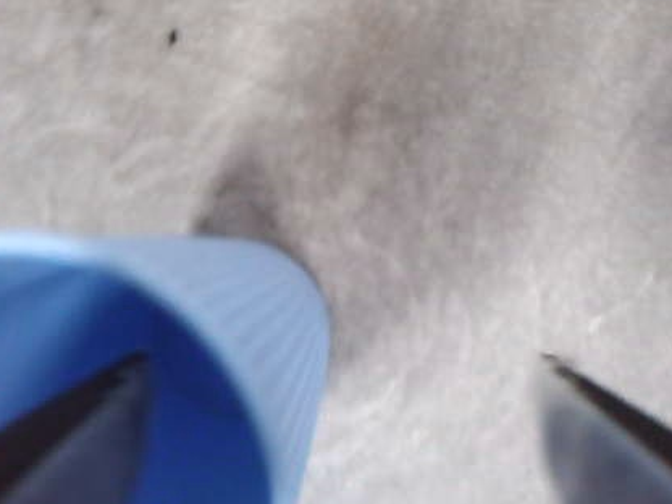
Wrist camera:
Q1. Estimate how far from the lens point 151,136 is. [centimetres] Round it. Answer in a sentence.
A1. In this image, the depth of point 151,136 is roughly 22 centimetres.

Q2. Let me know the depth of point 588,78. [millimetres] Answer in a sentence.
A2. The camera sees point 588,78 at a depth of 196 millimetres.

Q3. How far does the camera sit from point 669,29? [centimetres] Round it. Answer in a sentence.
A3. The estimated depth of point 669,29 from the camera is 19 centimetres.

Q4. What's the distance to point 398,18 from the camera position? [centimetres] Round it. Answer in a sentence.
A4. The distance between the lens and point 398,18 is 20 centimetres.

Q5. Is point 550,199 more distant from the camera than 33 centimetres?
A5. no

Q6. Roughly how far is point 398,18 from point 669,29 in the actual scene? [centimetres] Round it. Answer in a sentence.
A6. Between point 398,18 and point 669,29, the distance is 7 centimetres.

